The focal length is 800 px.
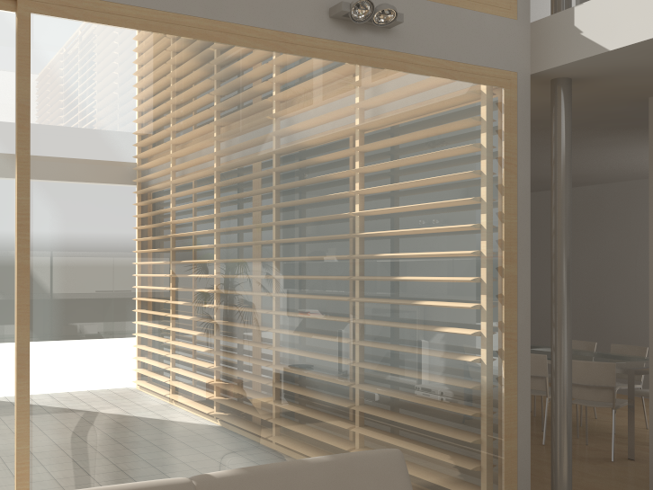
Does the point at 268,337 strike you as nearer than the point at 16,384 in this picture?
No

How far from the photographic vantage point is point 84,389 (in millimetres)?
3340

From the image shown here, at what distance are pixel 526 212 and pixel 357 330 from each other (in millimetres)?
1311

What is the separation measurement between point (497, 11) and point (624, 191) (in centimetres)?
620

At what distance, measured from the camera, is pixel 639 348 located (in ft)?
25.7

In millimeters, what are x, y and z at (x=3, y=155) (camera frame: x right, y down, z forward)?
(-1291, -358, 3242)

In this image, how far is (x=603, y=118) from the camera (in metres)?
5.91

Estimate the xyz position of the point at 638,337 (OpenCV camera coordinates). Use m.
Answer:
(3.87, 1.15, 9.77)

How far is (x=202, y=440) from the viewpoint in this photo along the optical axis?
11.8 ft

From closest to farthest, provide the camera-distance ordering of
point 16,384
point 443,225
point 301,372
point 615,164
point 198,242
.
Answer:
1. point 16,384
2. point 198,242
3. point 301,372
4. point 443,225
5. point 615,164

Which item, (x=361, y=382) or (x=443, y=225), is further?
(x=443, y=225)

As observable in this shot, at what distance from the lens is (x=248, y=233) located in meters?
3.73

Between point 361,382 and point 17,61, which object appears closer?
point 17,61

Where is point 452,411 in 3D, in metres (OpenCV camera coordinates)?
(0.69, 0.90, 4.28)

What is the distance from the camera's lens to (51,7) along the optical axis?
333 cm

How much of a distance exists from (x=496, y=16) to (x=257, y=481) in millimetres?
2965

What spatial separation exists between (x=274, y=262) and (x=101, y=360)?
2.99 feet

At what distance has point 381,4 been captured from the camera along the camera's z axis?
3.96 metres

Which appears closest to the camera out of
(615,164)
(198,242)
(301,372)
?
(198,242)

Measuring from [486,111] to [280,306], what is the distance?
1.66 m

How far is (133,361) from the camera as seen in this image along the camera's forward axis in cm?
344

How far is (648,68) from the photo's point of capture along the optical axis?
176 inches

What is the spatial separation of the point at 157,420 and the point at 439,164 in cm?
197
